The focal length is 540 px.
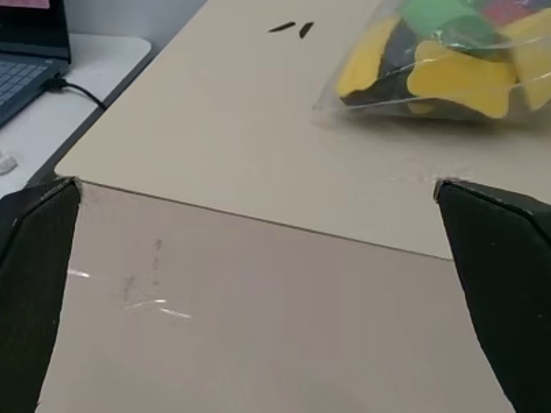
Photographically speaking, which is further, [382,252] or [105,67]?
[105,67]

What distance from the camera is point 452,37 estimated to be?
0.339 metres

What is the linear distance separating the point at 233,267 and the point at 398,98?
15.6cm

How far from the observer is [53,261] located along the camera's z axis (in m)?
0.085

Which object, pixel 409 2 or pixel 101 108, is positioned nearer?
pixel 409 2

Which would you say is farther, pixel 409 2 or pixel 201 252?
pixel 409 2

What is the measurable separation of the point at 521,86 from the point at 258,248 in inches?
7.58

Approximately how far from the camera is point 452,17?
0.345 m

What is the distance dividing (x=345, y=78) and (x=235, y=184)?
0.103m

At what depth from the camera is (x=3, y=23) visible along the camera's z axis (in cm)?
59.3

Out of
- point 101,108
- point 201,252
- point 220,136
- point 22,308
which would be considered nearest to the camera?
point 22,308

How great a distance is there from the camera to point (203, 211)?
306 millimetres

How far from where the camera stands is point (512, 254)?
0.278 ft

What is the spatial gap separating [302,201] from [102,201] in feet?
0.381

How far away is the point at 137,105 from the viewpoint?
38.4cm

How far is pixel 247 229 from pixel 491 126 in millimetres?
189

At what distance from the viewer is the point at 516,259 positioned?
0.084 metres

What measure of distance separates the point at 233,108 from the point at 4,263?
0.328 metres

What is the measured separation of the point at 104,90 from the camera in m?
0.561

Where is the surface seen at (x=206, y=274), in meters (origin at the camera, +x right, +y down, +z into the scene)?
(-0.035, 0.034, 0.272)

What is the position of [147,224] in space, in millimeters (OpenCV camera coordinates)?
(-71, 10, 296)

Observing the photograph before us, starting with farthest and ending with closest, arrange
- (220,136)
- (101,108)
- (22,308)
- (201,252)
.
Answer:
(101,108) → (220,136) → (201,252) → (22,308)

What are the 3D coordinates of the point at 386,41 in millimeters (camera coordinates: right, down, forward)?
(71, -107, 349)
